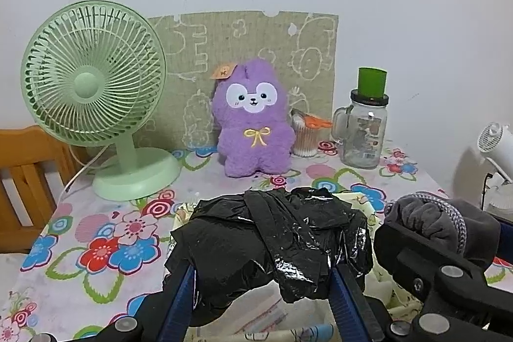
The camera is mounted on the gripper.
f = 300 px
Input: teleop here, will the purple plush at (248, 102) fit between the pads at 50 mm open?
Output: Nope.
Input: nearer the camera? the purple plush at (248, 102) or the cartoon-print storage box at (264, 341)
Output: The cartoon-print storage box.
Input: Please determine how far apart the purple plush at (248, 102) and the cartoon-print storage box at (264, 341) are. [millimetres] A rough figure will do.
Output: 419 mm.
